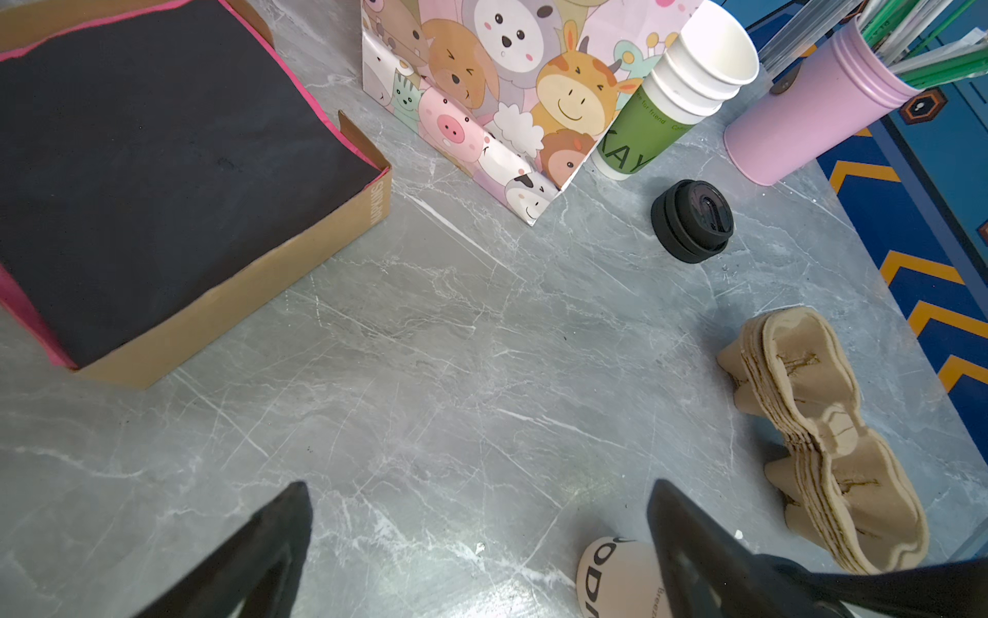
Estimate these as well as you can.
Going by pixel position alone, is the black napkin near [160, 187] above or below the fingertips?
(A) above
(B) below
(A) above
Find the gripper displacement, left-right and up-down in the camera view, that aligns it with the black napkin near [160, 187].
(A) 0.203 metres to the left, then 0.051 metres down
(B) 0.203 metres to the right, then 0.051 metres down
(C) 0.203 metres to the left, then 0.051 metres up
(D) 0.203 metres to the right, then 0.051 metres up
(C) 0.203 metres to the left, then 0.051 metres up
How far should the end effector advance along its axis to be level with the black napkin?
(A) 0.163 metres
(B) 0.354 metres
(A) 0.163 metres
